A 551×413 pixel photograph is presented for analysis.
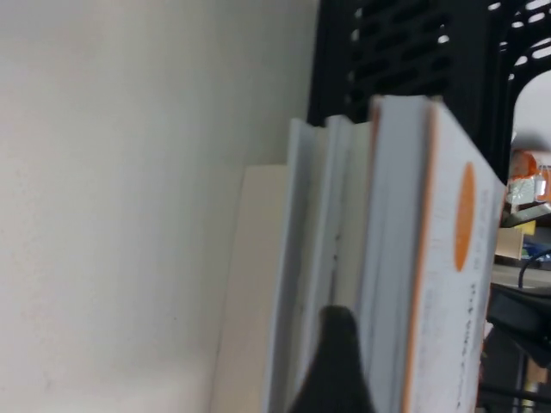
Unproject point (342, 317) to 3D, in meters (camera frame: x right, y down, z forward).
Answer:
(0.014, 0.021, 0.104)

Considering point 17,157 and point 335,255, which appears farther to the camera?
point 335,255

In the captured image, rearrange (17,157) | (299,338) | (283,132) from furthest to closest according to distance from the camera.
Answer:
(283,132)
(299,338)
(17,157)

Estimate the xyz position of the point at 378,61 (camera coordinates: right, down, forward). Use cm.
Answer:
(6.8, -9.8, 33.5)

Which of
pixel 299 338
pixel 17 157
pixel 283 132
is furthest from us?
pixel 283 132

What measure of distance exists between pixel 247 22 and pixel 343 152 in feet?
0.355

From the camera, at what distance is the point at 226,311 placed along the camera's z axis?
283mm

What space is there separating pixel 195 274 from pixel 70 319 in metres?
0.074

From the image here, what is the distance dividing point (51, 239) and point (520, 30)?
0.356 m

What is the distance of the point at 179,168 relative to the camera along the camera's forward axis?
24.9cm

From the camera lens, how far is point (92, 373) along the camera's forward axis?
0.682 ft

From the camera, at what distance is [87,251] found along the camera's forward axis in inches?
8.02

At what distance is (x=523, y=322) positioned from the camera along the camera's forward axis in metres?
0.414

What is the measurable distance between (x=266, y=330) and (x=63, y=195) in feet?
0.407

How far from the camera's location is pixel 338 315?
106 mm

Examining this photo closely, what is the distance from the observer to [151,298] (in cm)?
23.5

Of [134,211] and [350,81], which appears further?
[350,81]

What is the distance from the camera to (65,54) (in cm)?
19.3

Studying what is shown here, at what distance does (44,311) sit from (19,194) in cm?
4.3

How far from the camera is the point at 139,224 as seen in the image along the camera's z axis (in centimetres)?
22.7

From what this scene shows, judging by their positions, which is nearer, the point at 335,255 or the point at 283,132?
the point at 335,255

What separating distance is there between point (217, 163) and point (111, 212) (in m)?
0.076

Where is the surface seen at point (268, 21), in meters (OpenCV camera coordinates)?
(-0.002, -0.116, 0.317)
